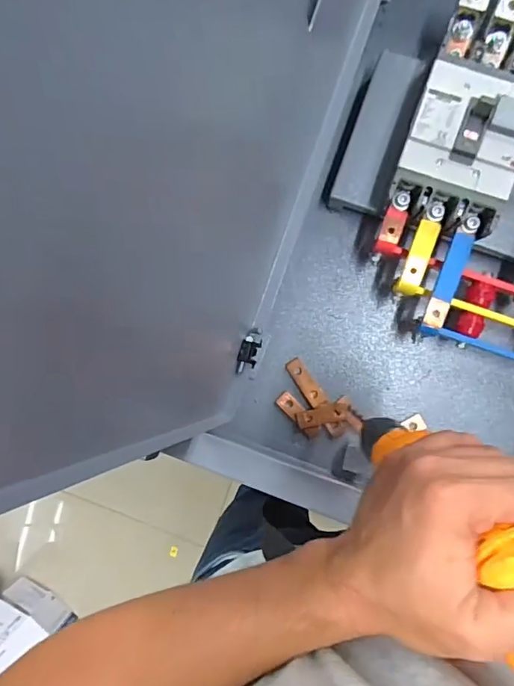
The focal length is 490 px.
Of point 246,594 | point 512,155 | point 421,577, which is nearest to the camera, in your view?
point 421,577

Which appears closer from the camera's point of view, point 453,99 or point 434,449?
point 434,449

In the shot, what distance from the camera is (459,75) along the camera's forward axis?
44.7 centimetres

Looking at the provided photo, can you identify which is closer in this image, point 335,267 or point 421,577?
point 421,577

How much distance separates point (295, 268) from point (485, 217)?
205 millimetres

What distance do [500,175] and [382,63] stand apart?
7.00 inches

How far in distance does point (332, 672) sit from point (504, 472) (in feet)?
0.442

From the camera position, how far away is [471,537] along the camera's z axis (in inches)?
8.88

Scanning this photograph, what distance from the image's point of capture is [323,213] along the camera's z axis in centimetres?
56.4

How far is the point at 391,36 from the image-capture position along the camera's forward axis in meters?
0.560

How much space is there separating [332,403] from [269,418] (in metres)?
0.076

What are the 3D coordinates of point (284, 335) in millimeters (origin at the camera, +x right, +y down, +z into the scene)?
(32, -8, 576)

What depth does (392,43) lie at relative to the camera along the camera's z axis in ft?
1.841

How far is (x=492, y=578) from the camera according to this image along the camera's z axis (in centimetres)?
21.7

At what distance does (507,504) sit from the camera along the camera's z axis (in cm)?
22.8

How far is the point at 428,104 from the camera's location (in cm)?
44.7

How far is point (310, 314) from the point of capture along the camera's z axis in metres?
0.577

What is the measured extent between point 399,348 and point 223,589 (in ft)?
1.214

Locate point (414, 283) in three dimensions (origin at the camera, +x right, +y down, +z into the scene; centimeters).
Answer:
(15.7, -5.9, 49.1)

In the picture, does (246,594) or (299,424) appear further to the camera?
(299,424)

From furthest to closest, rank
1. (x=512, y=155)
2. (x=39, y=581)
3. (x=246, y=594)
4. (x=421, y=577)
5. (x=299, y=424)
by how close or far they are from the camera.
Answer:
(x=39, y=581)
(x=299, y=424)
(x=512, y=155)
(x=246, y=594)
(x=421, y=577)

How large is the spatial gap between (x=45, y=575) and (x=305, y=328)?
1.227 meters

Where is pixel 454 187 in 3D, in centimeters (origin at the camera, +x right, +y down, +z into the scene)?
(18.3, -14.4, 45.4)
